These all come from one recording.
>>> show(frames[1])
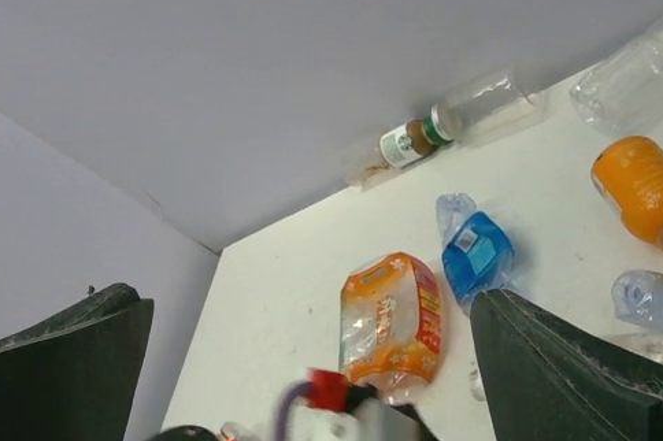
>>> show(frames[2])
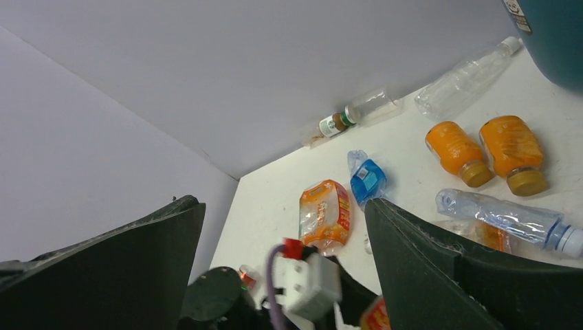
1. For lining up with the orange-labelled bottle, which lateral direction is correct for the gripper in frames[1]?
right
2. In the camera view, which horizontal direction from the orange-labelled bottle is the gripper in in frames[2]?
left
